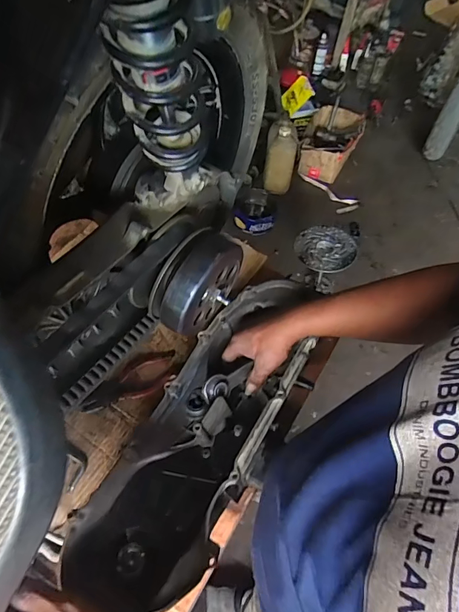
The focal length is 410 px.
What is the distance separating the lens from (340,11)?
7.687 feet

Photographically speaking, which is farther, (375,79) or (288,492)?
(375,79)

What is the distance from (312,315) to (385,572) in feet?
1.111

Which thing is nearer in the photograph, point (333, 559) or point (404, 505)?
point (404, 505)

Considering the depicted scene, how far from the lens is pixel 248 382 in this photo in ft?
1.987

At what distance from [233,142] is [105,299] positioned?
39.0 centimetres

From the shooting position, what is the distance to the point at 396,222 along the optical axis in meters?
1.814

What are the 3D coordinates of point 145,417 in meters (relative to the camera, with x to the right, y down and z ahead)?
(-0.133, 0.175, 0.636)

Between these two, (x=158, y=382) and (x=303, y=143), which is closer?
(x=158, y=382)

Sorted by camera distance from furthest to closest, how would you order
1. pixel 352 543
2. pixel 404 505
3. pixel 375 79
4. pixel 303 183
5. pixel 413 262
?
pixel 375 79 > pixel 303 183 > pixel 413 262 > pixel 352 543 > pixel 404 505

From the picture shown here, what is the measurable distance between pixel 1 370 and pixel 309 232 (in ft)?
4.567

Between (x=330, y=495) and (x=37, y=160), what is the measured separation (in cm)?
33.8

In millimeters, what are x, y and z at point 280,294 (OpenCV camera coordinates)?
(81, -19, 644)

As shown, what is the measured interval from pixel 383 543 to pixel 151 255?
29.0cm

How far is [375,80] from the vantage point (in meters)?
2.489

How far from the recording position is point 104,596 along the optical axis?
16.48 inches

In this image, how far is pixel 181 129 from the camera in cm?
32.0

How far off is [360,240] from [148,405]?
139.1 centimetres

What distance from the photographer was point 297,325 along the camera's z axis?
54.5 centimetres

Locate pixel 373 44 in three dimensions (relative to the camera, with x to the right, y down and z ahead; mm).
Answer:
(836, -1515, 2376)

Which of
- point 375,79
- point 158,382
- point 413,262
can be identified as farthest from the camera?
point 375,79

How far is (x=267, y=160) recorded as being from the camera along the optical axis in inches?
68.54

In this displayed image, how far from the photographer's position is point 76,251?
37.0cm
